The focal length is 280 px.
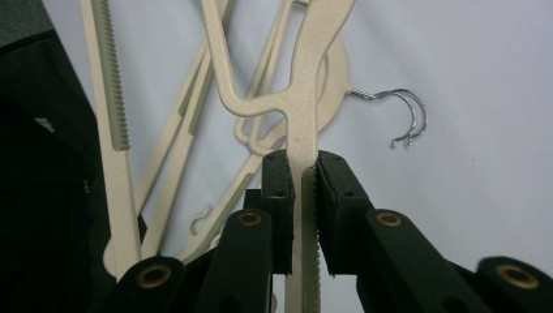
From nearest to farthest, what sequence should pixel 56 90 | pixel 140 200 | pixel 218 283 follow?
pixel 218 283 < pixel 140 200 < pixel 56 90

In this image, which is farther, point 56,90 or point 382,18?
point 56,90

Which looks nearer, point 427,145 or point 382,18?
point 427,145

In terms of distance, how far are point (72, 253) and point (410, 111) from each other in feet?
1.204

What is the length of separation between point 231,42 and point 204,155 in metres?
0.107

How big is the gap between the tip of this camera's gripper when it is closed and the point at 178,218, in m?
0.150

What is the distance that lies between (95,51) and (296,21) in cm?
21.1

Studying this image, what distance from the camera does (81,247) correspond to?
301 millimetres

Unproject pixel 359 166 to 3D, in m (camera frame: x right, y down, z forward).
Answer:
(0.072, 0.009, 0.247)

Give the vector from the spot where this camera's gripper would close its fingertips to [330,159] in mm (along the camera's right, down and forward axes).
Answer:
(8, -5, -25)

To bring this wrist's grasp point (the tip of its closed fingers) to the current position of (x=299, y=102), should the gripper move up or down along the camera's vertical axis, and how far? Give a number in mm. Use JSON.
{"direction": "up", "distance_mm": 23}

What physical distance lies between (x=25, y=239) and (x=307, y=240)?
0.297 meters

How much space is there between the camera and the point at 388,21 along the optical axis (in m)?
0.276

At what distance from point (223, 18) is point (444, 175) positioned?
0.798 feet

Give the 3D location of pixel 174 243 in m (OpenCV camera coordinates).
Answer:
(-0.080, 0.069, 0.222)

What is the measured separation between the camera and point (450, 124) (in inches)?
10.28

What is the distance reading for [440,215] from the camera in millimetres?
244

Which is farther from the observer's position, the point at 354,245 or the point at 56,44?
the point at 56,44

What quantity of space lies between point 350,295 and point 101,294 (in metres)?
0.273

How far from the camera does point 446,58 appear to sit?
274mm

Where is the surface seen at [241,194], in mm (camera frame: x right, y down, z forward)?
(-28, 32, 231)

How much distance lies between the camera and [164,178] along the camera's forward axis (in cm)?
23.0

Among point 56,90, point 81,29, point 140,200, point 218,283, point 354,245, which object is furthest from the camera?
point 56,90

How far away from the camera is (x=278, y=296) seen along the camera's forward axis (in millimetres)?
221

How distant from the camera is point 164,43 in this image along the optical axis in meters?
0.253

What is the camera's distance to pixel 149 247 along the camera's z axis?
219 millimetres

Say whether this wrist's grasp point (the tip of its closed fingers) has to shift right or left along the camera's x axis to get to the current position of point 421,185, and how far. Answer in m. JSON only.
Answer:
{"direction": "right", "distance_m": 0.119}
